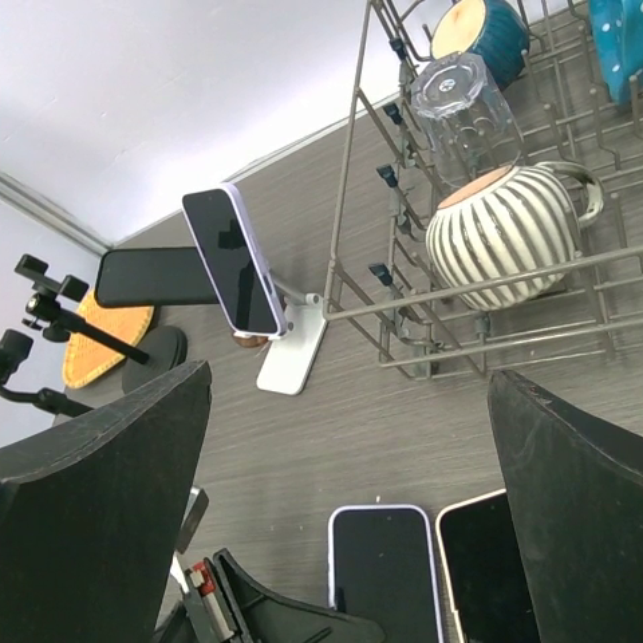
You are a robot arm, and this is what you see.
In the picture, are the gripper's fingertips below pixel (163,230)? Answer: yes
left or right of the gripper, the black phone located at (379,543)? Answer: right
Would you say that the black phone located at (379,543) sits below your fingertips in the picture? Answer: yes
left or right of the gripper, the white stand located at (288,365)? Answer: left
